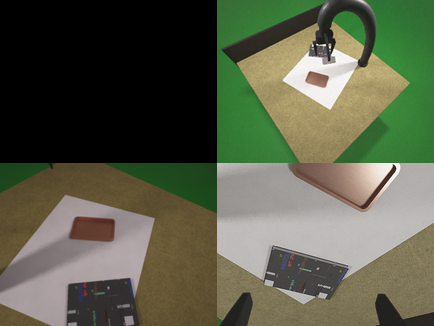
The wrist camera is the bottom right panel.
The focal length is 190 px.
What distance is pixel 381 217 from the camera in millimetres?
424

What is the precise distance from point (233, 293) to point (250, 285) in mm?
69

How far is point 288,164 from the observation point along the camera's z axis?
0.352m

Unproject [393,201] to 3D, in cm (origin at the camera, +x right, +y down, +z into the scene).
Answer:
(14.0, -8.8, 40.1)

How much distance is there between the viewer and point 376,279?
54.2 centimetres

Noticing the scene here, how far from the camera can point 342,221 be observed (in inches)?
16.82

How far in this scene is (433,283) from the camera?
0.555m

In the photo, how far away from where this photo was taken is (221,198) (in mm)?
389

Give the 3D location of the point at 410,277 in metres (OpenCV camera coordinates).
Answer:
(0.234, 0.092, 0.541)

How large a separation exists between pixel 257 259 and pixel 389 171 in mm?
367

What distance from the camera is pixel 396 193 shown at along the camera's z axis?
390mm

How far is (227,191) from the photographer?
380mm

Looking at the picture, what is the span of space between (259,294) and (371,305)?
0.352m

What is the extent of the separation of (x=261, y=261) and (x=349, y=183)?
0.968 ft

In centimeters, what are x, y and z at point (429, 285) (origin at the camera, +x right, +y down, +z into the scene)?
(29.4, 11.5, 55.9)

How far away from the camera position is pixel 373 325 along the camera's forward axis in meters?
0.685
